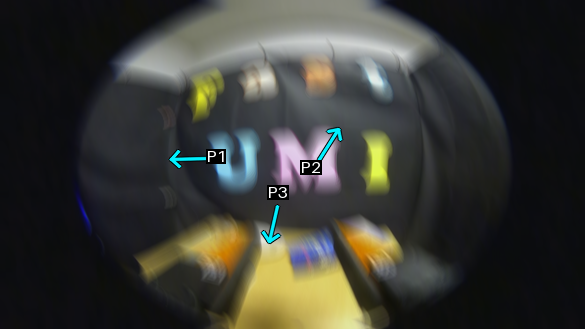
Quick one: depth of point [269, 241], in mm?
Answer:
601
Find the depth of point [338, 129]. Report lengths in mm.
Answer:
809
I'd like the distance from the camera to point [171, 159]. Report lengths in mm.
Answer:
907
